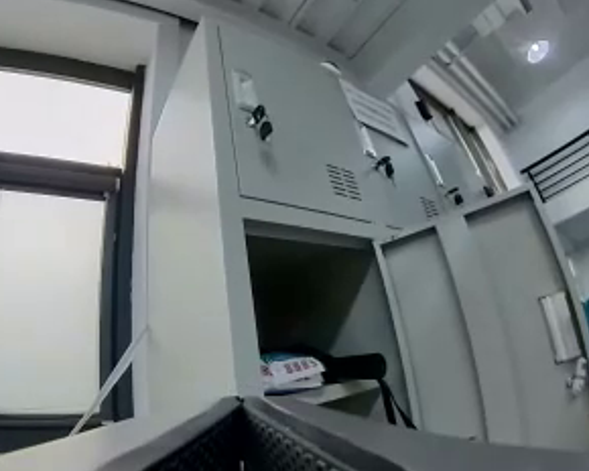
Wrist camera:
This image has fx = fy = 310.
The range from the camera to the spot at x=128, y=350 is 544mm.
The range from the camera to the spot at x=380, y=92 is 1922mm.
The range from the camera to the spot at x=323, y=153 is 523mm.
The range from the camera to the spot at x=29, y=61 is 960mm.
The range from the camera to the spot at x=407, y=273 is 473mm.
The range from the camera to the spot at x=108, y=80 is 1187mm.
